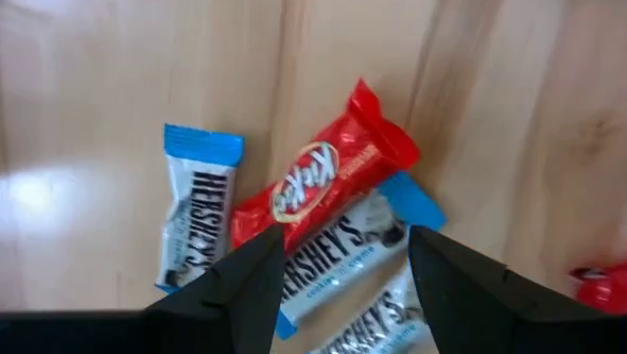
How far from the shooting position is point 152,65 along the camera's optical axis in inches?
5.99

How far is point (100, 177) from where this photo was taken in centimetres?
17.2

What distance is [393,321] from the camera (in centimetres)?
14.0

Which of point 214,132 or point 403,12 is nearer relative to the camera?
point 403,12

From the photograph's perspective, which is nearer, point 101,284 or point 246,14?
point 246,14

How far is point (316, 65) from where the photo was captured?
13.7cm

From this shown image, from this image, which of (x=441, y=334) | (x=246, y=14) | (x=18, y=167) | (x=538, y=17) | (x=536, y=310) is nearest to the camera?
(x=536, y=310)

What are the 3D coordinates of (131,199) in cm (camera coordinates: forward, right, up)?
(17.2, -9.1, -1.1)

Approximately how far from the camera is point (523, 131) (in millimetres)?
127

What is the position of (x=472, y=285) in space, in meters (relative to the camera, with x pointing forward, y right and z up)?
(0.070, 0.033, -0.022)

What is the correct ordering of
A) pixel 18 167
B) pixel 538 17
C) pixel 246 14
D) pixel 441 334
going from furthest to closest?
pixel 18 167 > pixel 246 14 > pixel 538 17 > pixel 441 334

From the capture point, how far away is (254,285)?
0.230ft

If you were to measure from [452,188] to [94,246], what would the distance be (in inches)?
7.19

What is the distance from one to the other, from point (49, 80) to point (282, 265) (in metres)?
0.153

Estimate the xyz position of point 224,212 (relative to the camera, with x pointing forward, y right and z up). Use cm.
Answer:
(15.5, -4.0, -1.6)

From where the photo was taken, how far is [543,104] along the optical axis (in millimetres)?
124

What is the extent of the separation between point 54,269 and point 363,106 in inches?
7.71

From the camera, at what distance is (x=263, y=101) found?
0.477 ft

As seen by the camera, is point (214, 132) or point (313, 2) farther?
point (214, 132)

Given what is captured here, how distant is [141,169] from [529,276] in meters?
0.180

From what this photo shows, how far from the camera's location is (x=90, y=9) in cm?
15.2

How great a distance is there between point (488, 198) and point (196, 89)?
0.130 m

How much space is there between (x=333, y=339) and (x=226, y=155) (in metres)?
0.095
